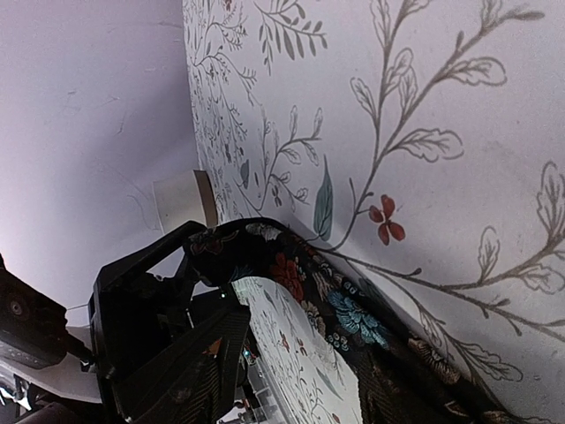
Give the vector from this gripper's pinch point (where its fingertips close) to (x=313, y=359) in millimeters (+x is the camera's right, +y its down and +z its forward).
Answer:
(17, 39, 76)

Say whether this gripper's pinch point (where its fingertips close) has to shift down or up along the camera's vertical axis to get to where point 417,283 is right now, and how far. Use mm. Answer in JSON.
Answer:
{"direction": "up", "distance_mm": 33}

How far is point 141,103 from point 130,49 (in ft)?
0.319

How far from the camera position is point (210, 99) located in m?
0.277

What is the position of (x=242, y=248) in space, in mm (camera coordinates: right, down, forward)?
(-23, 21, 162)

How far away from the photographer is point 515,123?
0.038 m

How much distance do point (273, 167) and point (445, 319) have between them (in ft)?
0.368

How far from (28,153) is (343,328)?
22.99 inches

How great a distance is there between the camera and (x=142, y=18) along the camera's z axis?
1.237 ft

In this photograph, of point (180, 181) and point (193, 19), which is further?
point (180, 181)

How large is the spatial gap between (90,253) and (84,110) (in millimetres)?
315

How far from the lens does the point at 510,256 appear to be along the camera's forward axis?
4.4cm

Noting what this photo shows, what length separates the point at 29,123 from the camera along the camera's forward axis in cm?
37.5

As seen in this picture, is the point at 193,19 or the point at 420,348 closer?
the point at 420,348

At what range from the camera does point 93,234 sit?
545 mm

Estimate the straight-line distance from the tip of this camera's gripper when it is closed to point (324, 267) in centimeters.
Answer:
3.8

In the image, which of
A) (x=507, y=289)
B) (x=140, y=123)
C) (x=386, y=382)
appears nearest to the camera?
(x=507, y=289)

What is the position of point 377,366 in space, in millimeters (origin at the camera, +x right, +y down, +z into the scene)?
(27, 46, 77)

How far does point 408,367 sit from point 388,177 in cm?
5.2

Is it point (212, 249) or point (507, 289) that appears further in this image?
point (212, 249)

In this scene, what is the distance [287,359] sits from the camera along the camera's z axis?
239 millimetres

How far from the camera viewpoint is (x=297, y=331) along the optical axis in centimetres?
18.6

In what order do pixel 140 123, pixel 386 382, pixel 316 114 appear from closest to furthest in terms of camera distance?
pixel 386 382
pixel 316 114
pixel 140 123

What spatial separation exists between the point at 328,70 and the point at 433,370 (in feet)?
0.300

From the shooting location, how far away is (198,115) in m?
0.385

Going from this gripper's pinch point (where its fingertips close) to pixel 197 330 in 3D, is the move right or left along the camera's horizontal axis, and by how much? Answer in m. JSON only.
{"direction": "left", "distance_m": 0.038}

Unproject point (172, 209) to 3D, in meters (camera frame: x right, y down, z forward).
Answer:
(-0.150, 0.000, 0.386)
